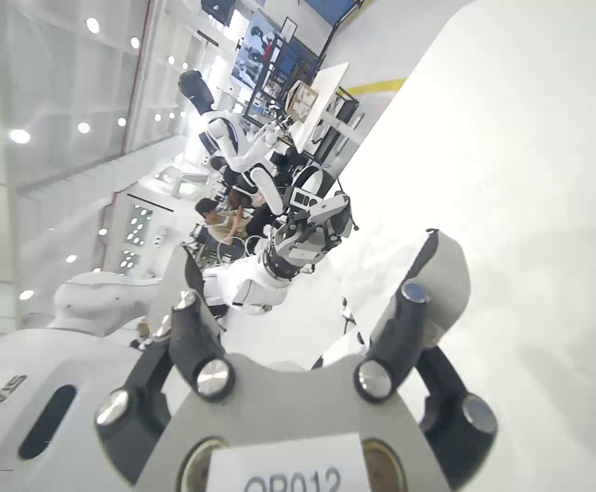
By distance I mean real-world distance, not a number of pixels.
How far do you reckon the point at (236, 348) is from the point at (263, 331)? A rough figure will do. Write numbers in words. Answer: eighty-four centimetres
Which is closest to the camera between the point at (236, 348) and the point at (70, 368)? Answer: the point at (70, 368)
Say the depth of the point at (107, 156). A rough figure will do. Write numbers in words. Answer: four hundred forty-nine centimetres
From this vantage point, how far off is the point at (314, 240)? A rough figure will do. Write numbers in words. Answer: thirty centimetres
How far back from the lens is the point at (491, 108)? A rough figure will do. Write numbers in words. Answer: thirty centimetres
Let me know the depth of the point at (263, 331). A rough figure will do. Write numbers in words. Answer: two hundred forty-two centimetres
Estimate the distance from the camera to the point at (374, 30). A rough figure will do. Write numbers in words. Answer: two hundred forty-five centimetres
